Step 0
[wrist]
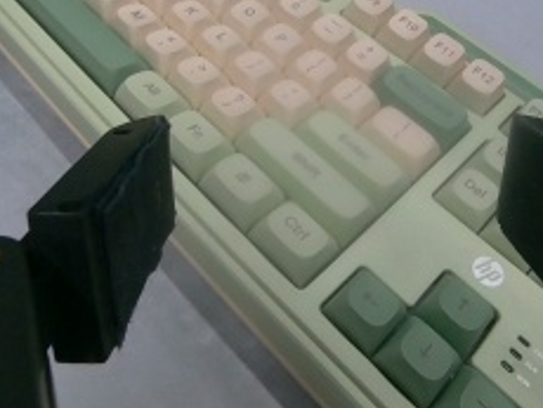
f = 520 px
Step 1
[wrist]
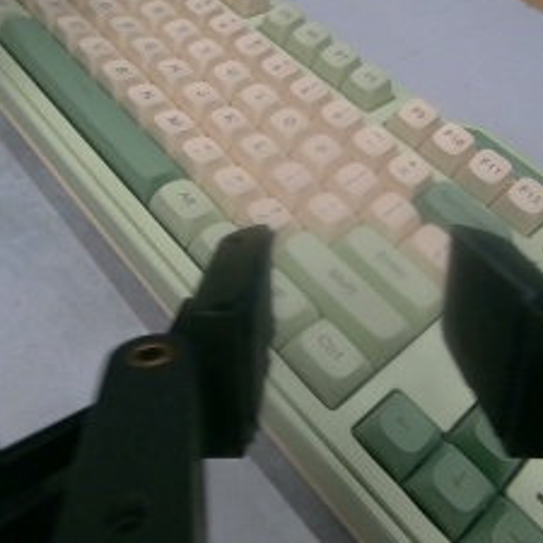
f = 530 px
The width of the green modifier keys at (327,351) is two centimetres.
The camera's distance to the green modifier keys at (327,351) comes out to fifteen centimetres.
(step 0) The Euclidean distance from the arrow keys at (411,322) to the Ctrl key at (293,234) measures four centimetres.
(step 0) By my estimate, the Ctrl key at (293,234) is fifteen centimetres from the camera.
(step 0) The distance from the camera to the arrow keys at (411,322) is fourteen centimetres.
